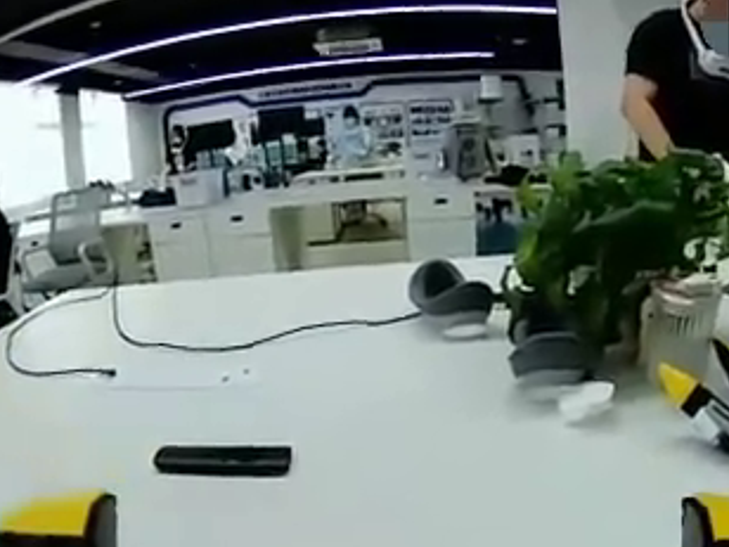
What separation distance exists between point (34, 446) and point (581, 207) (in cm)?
76.6

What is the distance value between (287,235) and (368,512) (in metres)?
2.423

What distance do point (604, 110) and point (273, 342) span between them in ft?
6.551

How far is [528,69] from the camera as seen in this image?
4512 mm

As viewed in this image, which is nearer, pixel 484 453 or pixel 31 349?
pixel 484 453

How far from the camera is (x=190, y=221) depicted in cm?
254.3

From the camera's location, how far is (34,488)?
424 mm

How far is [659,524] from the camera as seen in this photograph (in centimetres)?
33.2

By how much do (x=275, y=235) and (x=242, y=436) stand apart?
210.4 centimetres

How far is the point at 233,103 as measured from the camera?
5.006 m

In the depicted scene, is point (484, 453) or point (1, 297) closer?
point (484, 453)

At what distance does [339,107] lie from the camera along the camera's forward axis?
4.695m

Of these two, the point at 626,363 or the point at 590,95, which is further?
the point at 590,95

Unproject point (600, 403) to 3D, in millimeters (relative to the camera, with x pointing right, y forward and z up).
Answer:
(258, 493, -144)

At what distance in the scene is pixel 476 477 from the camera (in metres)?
0.440

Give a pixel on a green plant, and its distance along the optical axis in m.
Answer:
[623,237], 0.549 m

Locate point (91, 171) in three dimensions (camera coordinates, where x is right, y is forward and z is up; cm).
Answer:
(-286.7, 458.5, 105.8)

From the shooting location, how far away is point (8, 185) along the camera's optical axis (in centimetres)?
350.6
